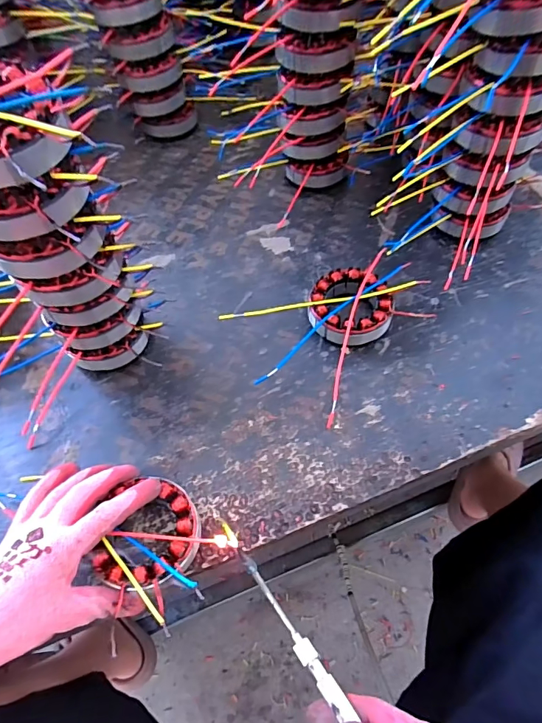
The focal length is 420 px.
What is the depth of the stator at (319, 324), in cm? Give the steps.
Opposite edges: (406, 262), (327, 428)
Actual span ≈ 19.3 cm
Apparent span = √((406 − 327)² + (428 − 262)²) = 184 px
Depth = focal length × actual span ÷ apparent span = 420 × 19.3 ÷ 184 = 44.1 cm
